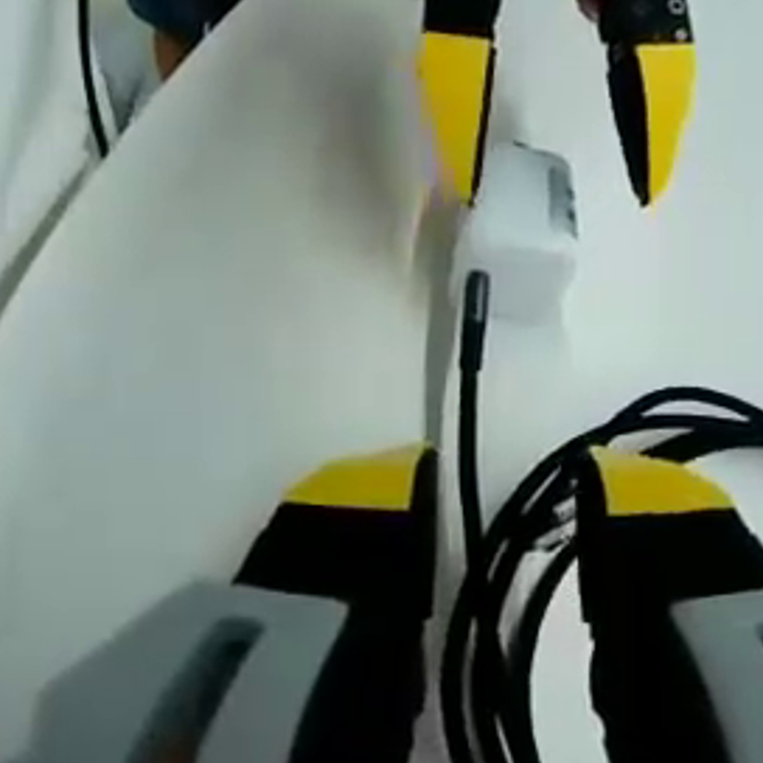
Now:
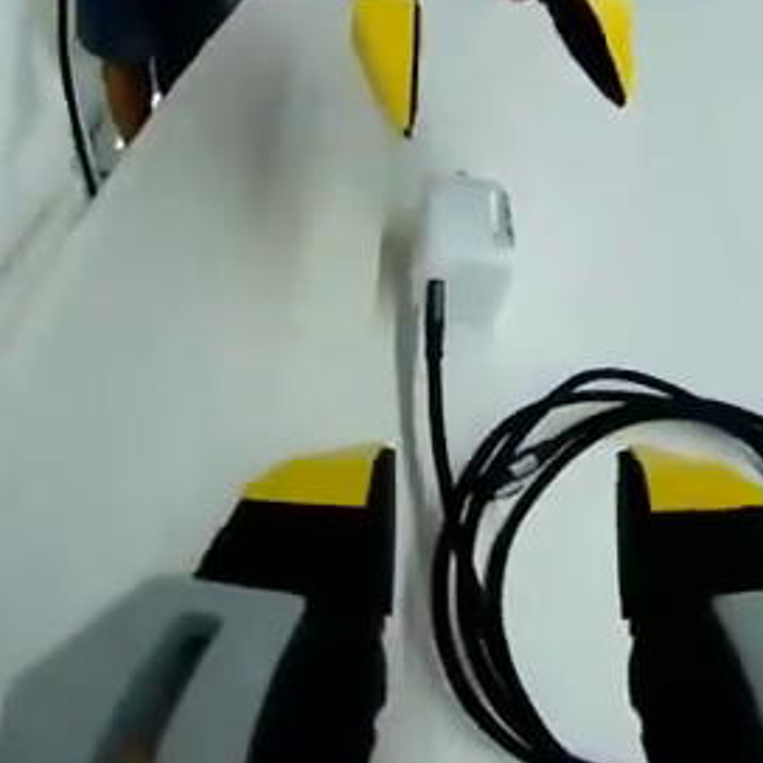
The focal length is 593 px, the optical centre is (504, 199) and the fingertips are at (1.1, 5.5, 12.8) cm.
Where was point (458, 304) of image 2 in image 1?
[504, 300]
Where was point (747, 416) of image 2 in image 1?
out of view
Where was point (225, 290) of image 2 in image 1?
[249, 271]
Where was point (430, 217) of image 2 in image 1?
[480, 193]
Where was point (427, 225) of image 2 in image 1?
[476, 202]
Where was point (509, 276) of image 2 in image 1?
[569, 267]
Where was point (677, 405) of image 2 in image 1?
[757, 431]
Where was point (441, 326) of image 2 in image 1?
[482, 329]
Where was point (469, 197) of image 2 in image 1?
[525, 174]
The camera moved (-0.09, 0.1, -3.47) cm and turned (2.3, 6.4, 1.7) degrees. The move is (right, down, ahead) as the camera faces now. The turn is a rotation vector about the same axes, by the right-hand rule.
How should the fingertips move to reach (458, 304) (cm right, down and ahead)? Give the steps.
In image 1: (504, 300)
Lens distortion: small
Corrected for the turn = (504, 300) rotated by (-2.3, -6.4, -1.7) degrees = (441, 326)
Shift in y = 326 - 304 = 22 px
Pixels from centre = 326 - 199 = 127 px
Depth = (focal length * move down - pixels from centre * move ahead) / shift = (593 * 0.1 - 127 * (-3.47)) / 22 = (59.3 - (-440.69)) / 22 = 499.99 / 22 = 22.7 cm
Right of the camera = (x - centre x) * depth / focal length = (458 - 504) * 22.7 / 593 = -1.8 cm
Down from the camera = (y - centre y) * depth / focal length = (304 - 199) * 22.7 / 593 = 4.0 cm
Offset = (right, down, depth) - fingertips = (-1.8, 4.0, 22.7) - (1.1, 5.5, 12.8) = (-2.9, -1.5, 9.9) cm
Between the fingers? no
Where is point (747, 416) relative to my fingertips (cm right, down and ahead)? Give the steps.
In image 1: out of view, so can't triangulate
Depth ≈ 20.9 cm
Right of the camera ≈ 9.6 cm
Down from the camera ≈ 8.6 cm
Offset = (right, down, depth) - fingertips = (9.6, 8.6, 20.9) - (1.1, 5.5, 12.8) = (8.5, 3.1, 8.1) cm
Between the fingers? no
